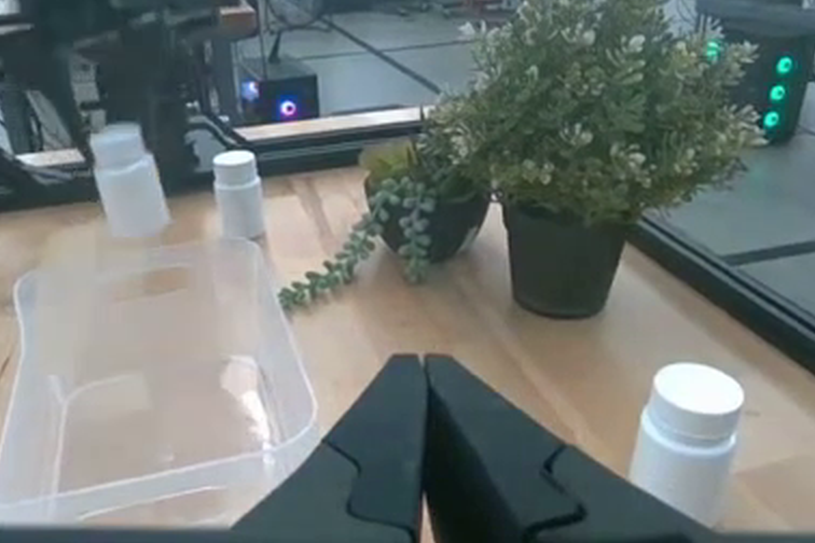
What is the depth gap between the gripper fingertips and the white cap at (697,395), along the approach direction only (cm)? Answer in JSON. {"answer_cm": 15.7}
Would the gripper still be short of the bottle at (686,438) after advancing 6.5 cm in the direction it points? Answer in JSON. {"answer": true}
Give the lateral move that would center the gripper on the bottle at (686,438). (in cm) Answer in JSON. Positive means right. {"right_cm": 13.2}
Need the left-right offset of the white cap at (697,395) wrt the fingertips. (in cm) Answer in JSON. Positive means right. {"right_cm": 13.6}
